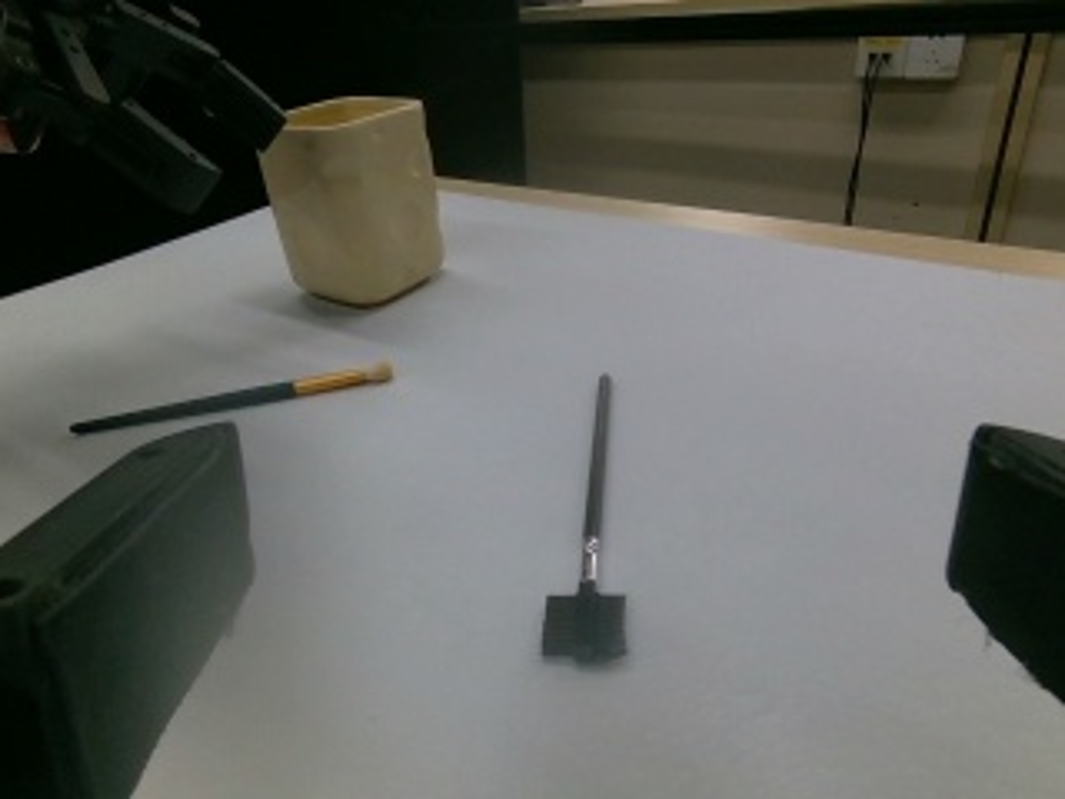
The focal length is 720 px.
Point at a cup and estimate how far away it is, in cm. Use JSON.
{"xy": [347, 164], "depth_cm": 40.0}
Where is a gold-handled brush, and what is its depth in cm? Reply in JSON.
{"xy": [317, 384], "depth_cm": 36.3}
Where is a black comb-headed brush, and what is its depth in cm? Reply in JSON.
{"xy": [584, 624], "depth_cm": 21.9}
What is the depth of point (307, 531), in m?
0.275
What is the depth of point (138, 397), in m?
0.380
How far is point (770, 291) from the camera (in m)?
0.414
